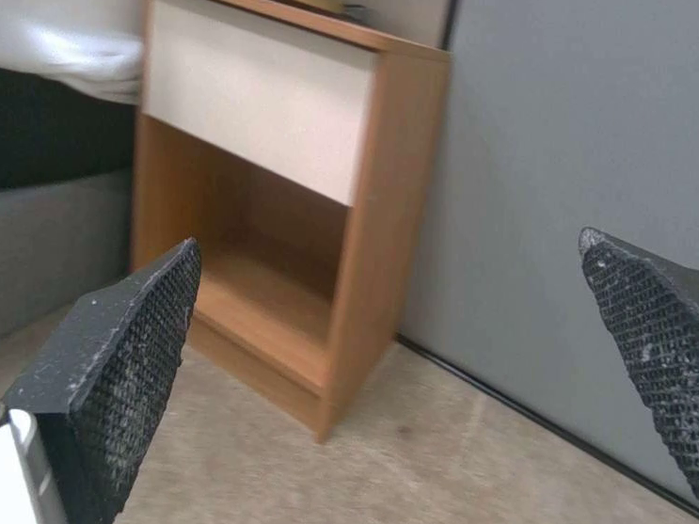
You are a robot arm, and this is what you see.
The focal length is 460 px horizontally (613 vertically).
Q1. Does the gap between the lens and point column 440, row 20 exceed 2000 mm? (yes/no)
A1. No

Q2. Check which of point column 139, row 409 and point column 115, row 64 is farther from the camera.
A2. Point column 115, row 64

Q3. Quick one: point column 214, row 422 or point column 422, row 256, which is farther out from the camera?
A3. Point column 422, row 256

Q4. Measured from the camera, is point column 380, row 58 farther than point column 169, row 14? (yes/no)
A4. No

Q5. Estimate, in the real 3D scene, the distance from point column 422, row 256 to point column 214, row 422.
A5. 418 mm

